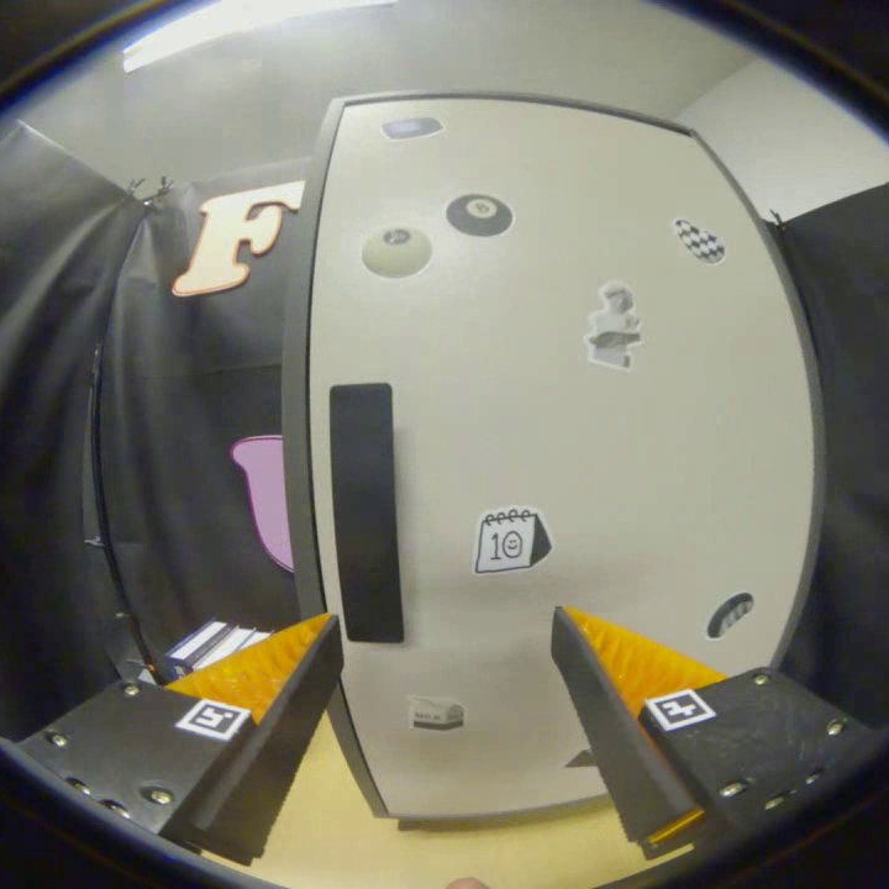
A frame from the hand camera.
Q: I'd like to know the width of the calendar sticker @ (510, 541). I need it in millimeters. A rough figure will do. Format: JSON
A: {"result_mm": 41}
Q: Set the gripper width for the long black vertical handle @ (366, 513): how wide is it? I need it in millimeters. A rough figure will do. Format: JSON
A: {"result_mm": 32}
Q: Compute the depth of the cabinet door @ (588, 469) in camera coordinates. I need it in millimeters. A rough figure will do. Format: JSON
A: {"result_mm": 215}
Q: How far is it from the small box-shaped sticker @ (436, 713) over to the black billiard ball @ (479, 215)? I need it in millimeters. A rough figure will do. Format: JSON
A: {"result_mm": 377}
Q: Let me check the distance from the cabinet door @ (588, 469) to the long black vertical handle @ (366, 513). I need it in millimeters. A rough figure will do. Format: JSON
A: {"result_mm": 122}
